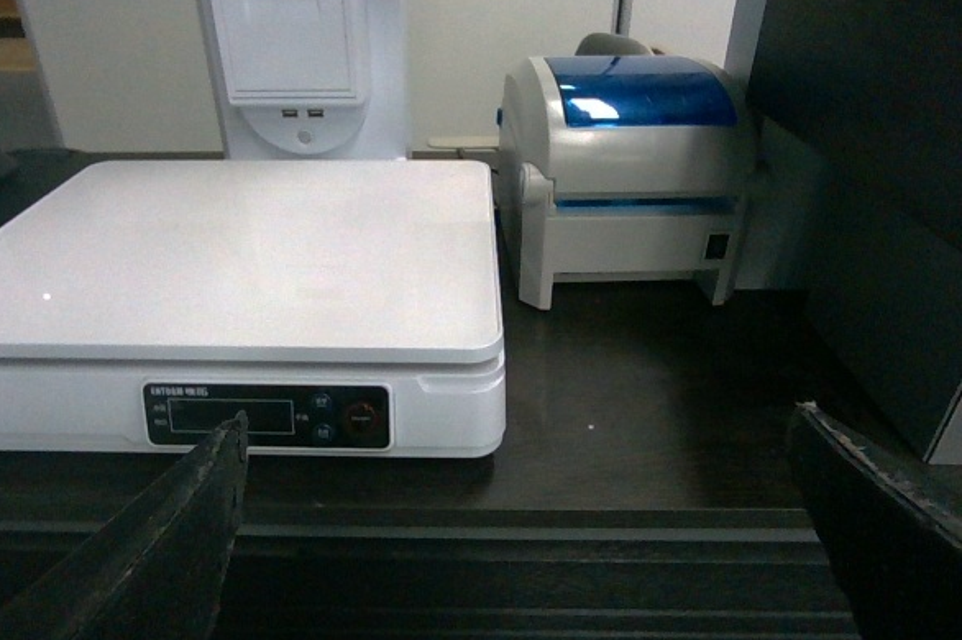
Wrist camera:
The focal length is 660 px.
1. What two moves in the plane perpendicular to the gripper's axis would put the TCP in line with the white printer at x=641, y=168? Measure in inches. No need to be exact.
Shift 5 in to the right and 4 in down.
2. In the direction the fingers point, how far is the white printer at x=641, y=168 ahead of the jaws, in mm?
Roughly 382 mm.
